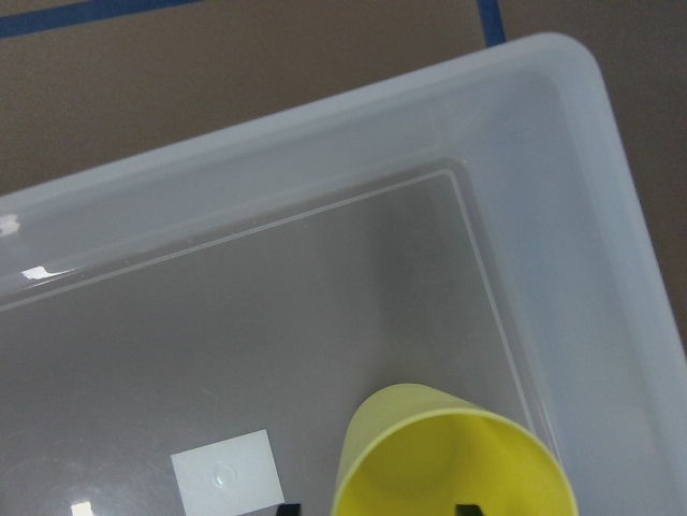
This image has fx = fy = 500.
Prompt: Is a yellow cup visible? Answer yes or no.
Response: yes

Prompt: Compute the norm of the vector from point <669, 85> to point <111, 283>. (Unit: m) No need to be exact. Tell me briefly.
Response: Estimated: 0.29 m.

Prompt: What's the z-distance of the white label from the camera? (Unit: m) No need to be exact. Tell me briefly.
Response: Maybe 0.23 m.

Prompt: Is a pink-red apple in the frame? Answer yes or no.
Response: no

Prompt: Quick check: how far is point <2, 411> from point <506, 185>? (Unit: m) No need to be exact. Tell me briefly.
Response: Close to 0.25 m.

